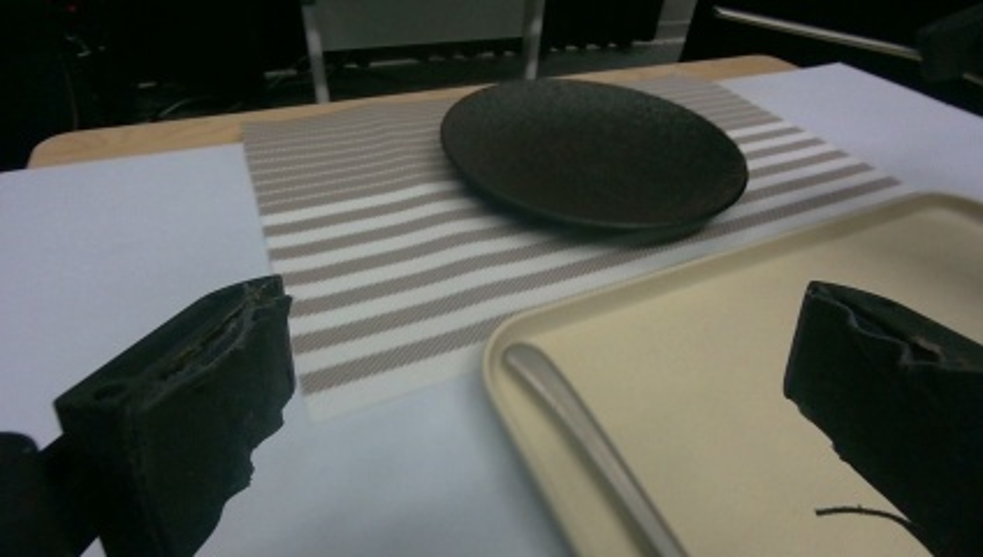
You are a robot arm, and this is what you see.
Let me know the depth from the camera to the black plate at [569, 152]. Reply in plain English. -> 36.4 cm from the camera.
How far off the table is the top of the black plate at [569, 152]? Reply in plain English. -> Its top is 2.2 cm up.
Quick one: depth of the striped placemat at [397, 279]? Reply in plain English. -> Around 26.2 cm.
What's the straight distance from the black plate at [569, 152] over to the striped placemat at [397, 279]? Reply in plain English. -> They're about 17.2 cm apart.
